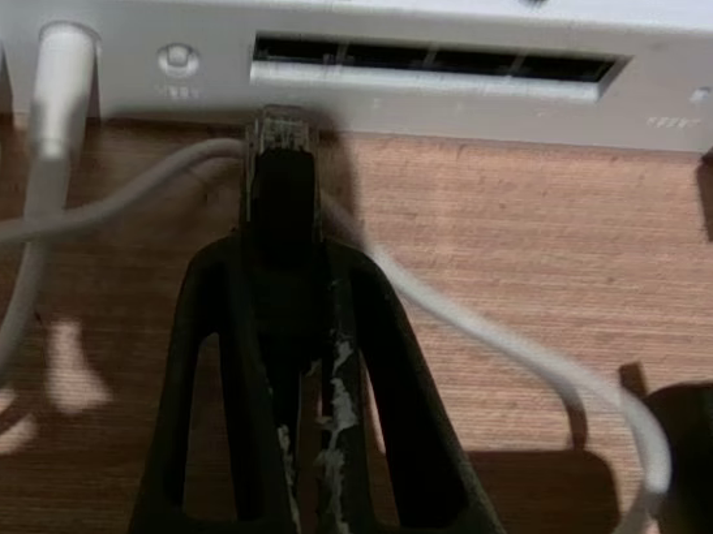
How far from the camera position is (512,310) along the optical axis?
0.147 m

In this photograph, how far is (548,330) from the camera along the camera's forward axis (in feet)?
0.482

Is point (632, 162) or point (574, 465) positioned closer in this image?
point (574, 465)

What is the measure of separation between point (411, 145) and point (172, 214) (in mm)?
44

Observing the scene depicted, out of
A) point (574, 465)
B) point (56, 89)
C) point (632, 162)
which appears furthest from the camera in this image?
point (632, 162)

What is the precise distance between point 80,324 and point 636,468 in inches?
3.55

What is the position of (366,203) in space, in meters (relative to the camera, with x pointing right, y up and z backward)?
(0.001, 0.010, -0.149)

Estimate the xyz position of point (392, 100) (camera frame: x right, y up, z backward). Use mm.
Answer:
(5, 27, -142)

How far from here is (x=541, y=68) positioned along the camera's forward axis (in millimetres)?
142

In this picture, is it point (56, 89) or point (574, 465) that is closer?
point (56, 89)

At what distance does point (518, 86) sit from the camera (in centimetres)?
14.2

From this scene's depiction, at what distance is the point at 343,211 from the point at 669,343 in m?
0.058

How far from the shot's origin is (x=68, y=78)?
0.118m

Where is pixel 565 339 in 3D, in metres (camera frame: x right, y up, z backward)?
(0.033, -0.012, -0.147)

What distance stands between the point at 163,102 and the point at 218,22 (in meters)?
0.022

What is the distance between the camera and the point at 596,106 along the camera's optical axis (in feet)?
0.482

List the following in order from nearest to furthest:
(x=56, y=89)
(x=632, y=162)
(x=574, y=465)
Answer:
(x=56, y=89) → (x=574, y=465) → (x=632, y=162)

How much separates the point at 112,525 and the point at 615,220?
99mm

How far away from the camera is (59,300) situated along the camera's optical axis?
13.2 centimetres

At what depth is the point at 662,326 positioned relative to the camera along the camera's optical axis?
0.495 ft

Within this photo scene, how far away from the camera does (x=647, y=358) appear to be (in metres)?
0.148

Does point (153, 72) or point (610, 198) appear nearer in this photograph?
point (153, 72)
